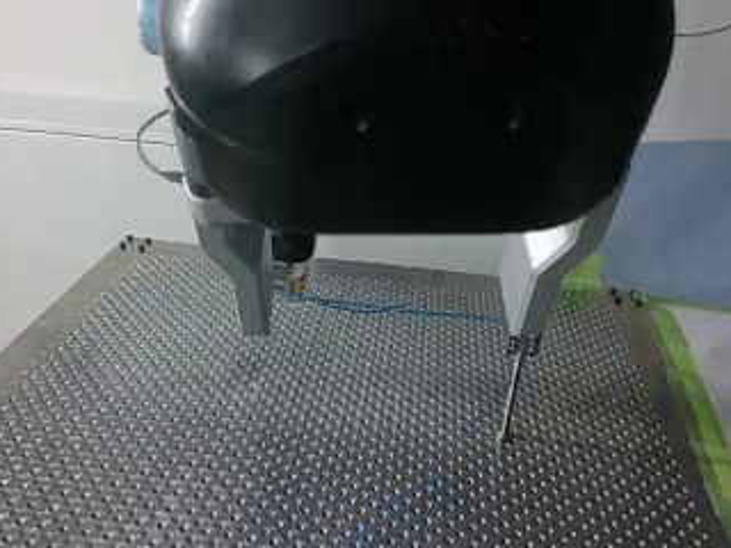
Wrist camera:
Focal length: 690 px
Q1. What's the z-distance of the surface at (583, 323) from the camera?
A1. Roughly 98.5 centimeters.

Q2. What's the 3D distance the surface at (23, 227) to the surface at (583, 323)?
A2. Just about 135.3 centimeters.

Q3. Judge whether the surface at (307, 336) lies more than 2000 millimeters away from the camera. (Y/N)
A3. N.

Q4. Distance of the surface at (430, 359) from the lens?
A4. It's about 87.0 centimeters away.

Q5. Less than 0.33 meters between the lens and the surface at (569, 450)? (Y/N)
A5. N.

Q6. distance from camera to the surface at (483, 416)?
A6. The depth is 77.1 centimeters.

